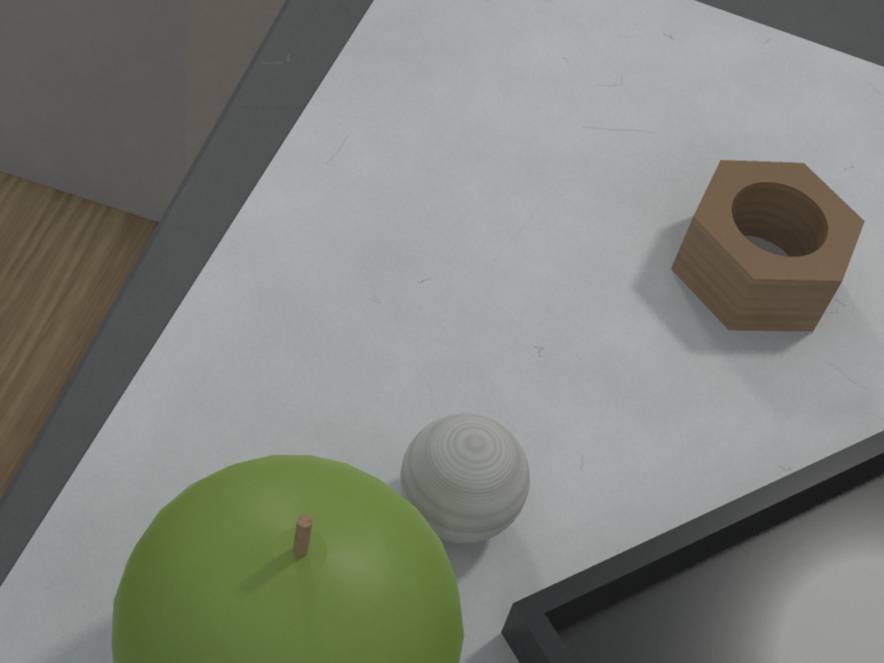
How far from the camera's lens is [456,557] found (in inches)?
12.18

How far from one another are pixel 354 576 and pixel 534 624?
0.06 meters

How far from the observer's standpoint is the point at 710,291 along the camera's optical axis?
1.175 feet

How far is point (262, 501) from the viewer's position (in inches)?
9.69

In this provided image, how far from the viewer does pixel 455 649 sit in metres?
0.25

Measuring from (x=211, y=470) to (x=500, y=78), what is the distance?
5.85 inches

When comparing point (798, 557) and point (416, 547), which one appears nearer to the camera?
point (416, 547)

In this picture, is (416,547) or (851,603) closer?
(416,547)

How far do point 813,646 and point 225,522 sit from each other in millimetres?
134

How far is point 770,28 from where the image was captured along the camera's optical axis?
1.418ft

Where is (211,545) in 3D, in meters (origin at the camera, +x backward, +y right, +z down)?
(-0.241, -0.038, 0.035)

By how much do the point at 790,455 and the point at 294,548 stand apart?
0.478 ft

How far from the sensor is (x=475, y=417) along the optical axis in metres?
0.30

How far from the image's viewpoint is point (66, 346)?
4.743 ft

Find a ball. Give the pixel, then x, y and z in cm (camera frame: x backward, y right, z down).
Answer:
(465, 476), at (-29.2, 0.5, 2.9)

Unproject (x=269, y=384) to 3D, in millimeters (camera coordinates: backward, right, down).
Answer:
(-329, -39, 12)

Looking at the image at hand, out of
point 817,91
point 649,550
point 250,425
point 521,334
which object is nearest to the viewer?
point 649,550

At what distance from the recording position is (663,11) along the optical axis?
43.0 cm
